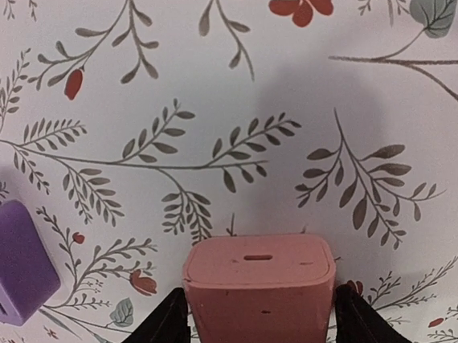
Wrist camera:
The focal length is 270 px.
The horizontal and vertical correction to target the pink block is 1 mm left and 28 mm up.
